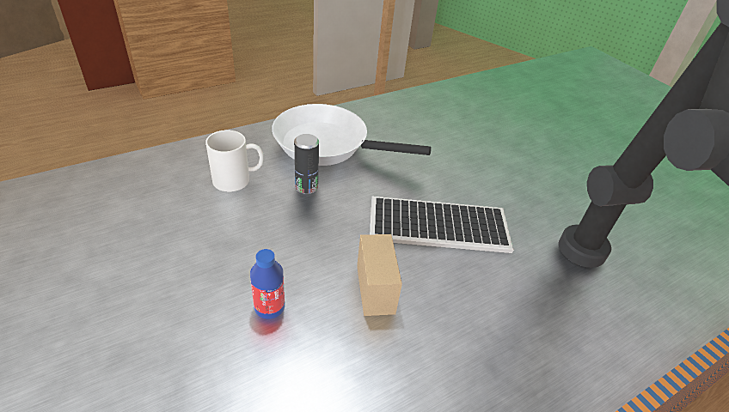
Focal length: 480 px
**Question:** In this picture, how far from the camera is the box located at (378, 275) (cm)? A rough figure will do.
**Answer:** 82

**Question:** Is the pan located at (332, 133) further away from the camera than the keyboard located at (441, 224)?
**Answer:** yes

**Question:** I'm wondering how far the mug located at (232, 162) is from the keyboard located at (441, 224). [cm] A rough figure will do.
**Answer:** 47

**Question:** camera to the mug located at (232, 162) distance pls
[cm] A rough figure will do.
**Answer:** 103

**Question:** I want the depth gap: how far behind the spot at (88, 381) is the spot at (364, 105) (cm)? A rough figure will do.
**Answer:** 67

